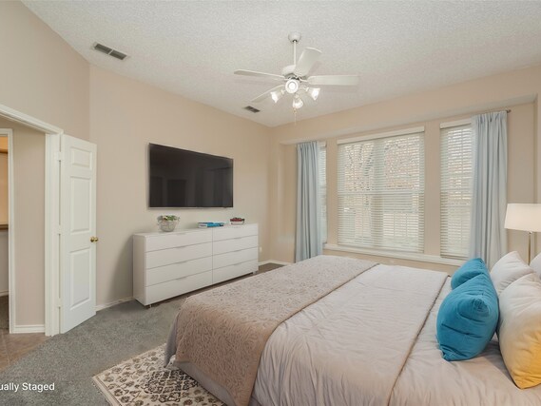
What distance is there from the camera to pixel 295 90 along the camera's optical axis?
2296 millimetres

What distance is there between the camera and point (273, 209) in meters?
5.67

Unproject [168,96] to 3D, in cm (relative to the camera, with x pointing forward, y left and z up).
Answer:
(393, 151, 158)

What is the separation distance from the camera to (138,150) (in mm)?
3622

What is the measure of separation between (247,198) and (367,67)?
3.04m

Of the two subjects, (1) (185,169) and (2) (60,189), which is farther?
(1) (185,169)

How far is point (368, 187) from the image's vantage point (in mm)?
4647

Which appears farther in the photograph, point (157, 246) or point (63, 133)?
point (157, 246)

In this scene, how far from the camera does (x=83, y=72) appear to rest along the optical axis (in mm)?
3028

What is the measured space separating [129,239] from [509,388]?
12.4 ft

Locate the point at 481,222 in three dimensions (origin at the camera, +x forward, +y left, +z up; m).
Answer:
(3.55, -2.84, -0.26)

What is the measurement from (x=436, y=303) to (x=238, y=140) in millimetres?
4086

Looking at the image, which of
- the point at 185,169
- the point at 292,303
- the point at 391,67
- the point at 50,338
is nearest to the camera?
the point at 292,303

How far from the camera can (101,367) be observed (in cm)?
211

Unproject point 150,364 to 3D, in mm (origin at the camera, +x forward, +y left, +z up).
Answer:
(2132, 962, -1299)

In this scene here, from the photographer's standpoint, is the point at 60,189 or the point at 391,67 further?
the point at 391,67

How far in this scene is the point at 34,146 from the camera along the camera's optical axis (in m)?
2.63

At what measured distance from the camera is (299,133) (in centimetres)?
517

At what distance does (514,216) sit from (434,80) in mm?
1975

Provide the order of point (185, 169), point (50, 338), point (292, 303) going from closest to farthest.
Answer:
point (292, 303) < point (50, 338) < point (185, 169)

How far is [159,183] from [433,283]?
3528 millimetres

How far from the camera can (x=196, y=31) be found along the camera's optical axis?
2522mm

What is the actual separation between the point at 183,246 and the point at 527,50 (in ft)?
14.9
